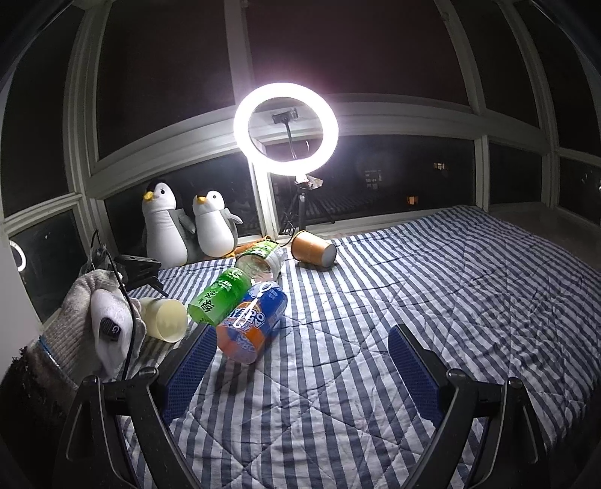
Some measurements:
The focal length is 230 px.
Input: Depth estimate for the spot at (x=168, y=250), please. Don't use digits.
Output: Sixty-three centimetres.
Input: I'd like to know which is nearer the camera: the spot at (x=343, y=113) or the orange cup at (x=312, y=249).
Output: The orange cup at (x=312, y=249).
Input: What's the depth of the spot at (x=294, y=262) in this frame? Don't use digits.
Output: Fifty-six centimetres.
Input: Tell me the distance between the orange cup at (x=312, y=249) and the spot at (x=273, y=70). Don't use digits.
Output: Fifty-nine centimetres.
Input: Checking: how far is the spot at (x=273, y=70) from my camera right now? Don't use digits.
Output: Fifty-five centimetres.
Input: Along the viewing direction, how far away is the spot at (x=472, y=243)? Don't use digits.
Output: Forty-six centimetres.
